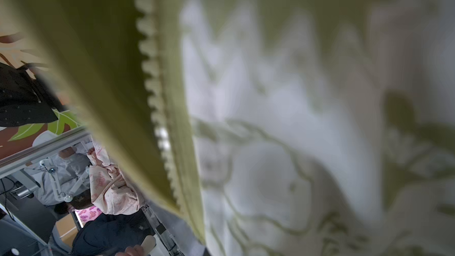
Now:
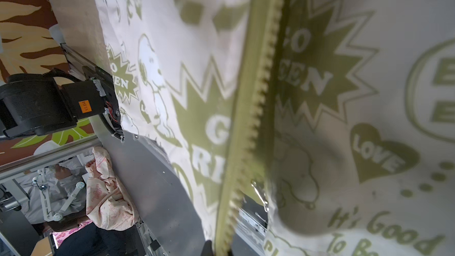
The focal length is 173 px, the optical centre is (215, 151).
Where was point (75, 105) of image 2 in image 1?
[52, 95]
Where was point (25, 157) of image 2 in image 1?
[25, 148]
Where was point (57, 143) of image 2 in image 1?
[55, 133]
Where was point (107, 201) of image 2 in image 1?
[110, 189]
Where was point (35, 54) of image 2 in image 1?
[10, 37]
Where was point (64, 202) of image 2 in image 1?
[74, 183]
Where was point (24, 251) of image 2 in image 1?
[43, 233]
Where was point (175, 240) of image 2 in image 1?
[177, 228]
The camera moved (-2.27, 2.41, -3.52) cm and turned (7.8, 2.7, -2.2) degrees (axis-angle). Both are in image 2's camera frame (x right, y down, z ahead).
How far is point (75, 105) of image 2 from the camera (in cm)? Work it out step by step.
Same point in image 1: (52, 95)
Lens distortion: small
With the camera's turn undone = (52, 95) rotated by (-7.8, -2.7, 2.2) degrees = (44, 112)
Parallax in x = 44 - 75 = -31 px
Pixels from centre = 44 - 215 = -171 px
Depth = (focal length * move right - pixels from centre * move ahead) / parallax = (173 * (-2.27) - (-171) * (-3.52)) / (-31) = (-392.71 - 601.92) / (-31) = -994.63 / (-31) = 32.1 cm
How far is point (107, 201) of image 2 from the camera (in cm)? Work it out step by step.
Same point in image 1: (110, 189)
Lens distortion: small
With the camera's turn undone = (110, 189) rotated by (-7.8, -2.7, 2.2) degrees = (92, 212)
Parallax in x = 92 - 107 = -15 px
Pixels from centre = 92 - 215 = -123 px
Depth = (focal length * move right - pixels from centre * move ahead) / parallax = (173 * (-2.27) - (-123) * (-3.52)) / (-15) = (-392.71 - 432.96) / (-15) = -825.67 / (-15) = 55.0 cm
